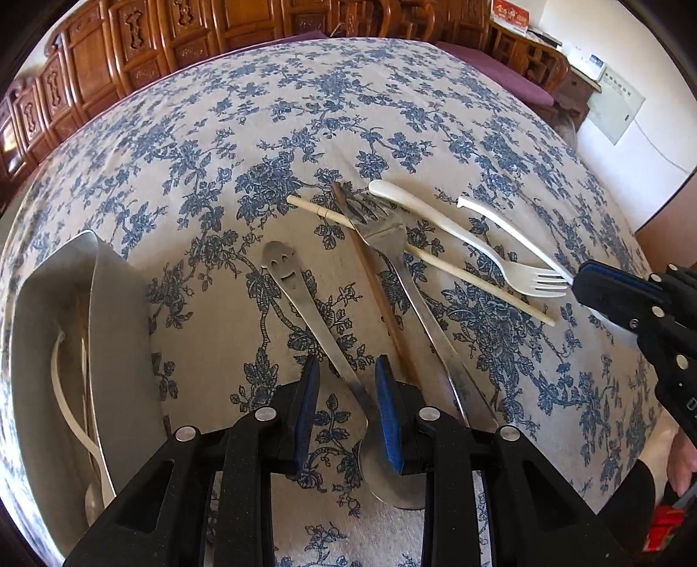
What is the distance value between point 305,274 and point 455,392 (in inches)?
4.13

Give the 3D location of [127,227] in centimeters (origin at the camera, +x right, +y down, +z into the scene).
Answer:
(-18.4, -5.8, 16.2)

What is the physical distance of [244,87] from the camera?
252 millimetres

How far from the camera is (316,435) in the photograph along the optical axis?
117 mm

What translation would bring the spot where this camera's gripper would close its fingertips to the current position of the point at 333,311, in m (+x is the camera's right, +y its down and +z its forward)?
(-0.007, -0.027, 0.012)

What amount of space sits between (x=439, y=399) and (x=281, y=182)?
0.175m

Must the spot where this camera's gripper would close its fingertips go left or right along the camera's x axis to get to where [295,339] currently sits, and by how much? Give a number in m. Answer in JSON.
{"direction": "left", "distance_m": 0.027}

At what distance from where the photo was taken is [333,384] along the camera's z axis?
0.129 m

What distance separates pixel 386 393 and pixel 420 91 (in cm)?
34.3

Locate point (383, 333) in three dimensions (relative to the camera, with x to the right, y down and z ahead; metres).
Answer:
(0.019, 0.019, 0.139)

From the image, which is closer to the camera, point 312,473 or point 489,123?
point 312,473

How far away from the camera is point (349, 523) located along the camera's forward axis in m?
0.100

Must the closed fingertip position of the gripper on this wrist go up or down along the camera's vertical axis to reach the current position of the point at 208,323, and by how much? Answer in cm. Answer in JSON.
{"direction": "up", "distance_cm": 2.0}

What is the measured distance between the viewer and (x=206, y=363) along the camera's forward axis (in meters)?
0.128

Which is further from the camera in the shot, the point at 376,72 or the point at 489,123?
the point at 376,72

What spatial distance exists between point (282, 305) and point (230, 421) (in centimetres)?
6.9

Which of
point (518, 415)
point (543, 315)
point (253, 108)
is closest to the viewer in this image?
point (518, 415)

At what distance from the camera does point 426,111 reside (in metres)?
0.232

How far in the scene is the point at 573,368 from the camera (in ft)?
0.435

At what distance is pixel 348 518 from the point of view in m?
0.101

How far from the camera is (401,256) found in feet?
0.473

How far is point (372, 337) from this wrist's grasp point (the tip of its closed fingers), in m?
0.020

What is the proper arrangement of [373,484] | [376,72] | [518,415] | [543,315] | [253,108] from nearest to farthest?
[373,484], [518,415], [543,315], [253,108], [376,72]

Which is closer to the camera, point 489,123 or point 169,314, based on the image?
point 169,314

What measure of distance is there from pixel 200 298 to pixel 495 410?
0.597ft

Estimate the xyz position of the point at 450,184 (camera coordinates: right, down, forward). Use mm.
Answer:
(80, -88, 186)

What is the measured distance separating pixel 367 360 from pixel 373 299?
0.110 feet
